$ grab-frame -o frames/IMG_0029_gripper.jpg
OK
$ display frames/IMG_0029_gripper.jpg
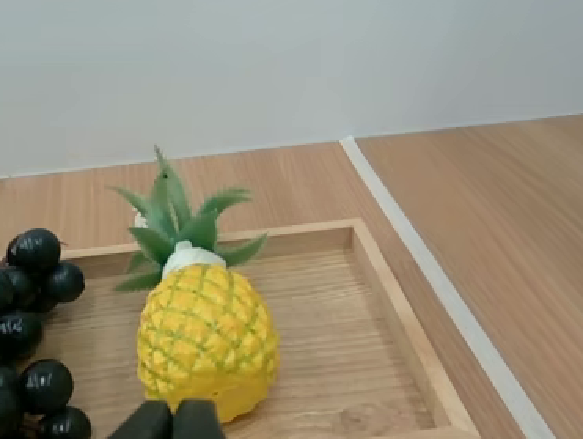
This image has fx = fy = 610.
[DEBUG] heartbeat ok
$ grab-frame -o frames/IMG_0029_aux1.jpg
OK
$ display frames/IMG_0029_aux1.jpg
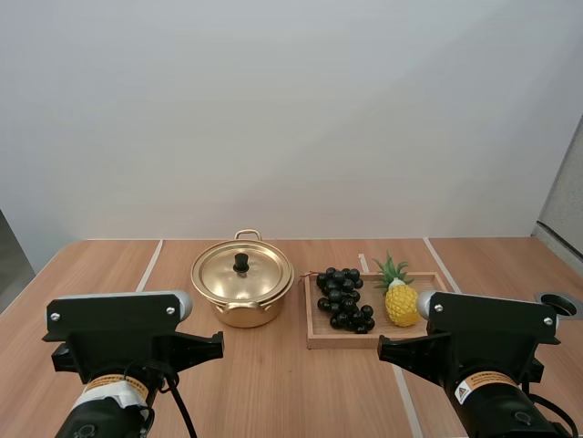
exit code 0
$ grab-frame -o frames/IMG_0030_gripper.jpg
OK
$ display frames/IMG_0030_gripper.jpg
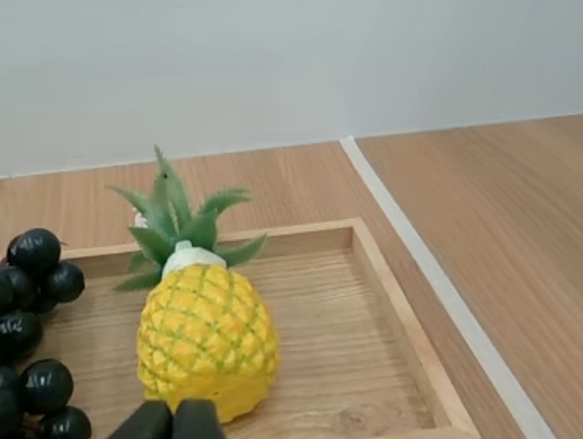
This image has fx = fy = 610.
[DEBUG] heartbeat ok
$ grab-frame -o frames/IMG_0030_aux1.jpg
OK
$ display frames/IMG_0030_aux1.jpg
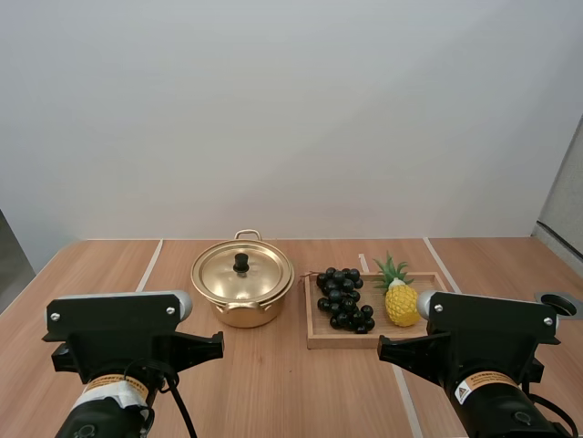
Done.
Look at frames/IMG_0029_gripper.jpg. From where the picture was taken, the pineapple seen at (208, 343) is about 22.1 cm away.
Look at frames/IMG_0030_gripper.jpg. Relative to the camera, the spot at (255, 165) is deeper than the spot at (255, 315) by 23.4 cm.
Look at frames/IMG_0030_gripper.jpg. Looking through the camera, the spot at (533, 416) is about 26.6 cm away.
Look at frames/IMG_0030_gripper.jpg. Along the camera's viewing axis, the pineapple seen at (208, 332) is 22.3 cm out.
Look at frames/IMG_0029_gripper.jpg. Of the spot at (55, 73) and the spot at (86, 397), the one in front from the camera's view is the spot at (86, 397).
